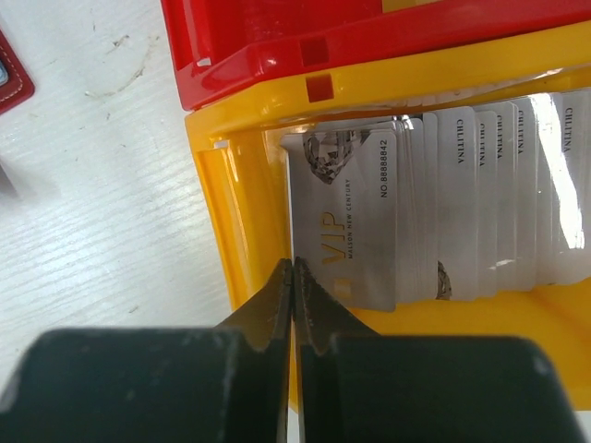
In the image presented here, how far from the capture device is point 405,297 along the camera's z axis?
17.4cm

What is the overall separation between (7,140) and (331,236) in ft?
0.59

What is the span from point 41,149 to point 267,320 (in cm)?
17.7

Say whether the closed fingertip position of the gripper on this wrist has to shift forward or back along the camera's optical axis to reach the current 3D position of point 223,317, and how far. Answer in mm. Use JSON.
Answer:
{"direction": "forward", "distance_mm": 57}

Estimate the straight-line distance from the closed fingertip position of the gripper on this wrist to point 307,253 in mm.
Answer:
25

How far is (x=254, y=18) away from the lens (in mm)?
162

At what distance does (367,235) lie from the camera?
0.17 meters

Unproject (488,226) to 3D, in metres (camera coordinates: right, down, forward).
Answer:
(0.086, 0.000, 0.160)

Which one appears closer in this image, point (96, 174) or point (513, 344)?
point (513, 344)

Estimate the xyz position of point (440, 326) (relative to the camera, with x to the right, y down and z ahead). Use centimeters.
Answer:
(6.5, 4.5, 16.2)

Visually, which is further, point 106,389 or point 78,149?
point 78,149

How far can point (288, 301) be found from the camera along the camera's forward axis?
0.10m

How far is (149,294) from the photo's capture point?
0.21 meters

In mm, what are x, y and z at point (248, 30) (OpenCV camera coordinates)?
(-21, -88, 161)

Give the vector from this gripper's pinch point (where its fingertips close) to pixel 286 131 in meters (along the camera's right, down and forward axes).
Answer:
(-0.003, -0.060, 0.012)

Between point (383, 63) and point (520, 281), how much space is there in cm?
12.8

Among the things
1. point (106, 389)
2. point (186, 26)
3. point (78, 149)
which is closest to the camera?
point (106, 389)

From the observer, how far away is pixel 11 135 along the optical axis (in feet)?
0.62

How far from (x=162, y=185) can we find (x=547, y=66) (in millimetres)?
169

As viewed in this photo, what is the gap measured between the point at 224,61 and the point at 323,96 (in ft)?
0.11

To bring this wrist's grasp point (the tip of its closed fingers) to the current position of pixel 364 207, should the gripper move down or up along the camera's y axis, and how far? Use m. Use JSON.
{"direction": "up", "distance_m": 0.026}

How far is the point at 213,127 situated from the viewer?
0.13 metres

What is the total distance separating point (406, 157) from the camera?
0.16 meters

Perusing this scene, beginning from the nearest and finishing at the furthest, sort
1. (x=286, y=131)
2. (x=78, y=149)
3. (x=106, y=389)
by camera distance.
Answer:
(x=106, y=389)
(x=286, y=131)
(x=78, y=149)

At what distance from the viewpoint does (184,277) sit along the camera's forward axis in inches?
7.94

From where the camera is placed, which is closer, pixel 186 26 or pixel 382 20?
pixel 382 20
